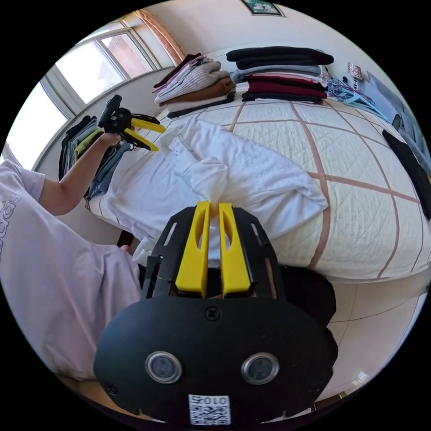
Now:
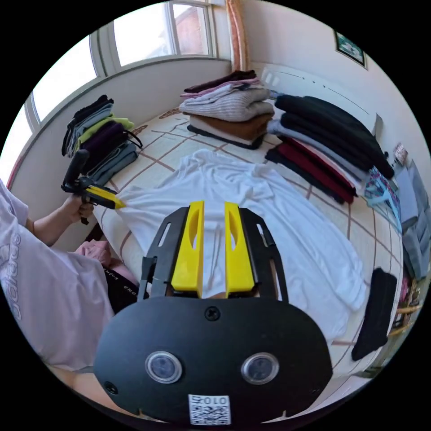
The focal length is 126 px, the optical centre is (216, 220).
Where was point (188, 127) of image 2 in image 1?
[169, 115]
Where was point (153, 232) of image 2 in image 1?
[171, 168]
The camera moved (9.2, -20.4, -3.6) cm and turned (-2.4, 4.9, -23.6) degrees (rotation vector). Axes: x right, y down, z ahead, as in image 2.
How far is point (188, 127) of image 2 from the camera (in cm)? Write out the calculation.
Same point in image 1: (169, 115)
Lens distortion: too large to triangulate
Depth ~ 52.9 cm
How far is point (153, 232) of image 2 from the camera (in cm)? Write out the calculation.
Same point in image 1: (171, 168)
Lens distortion: too large to triangulate
Depth ~ 30.2 cm
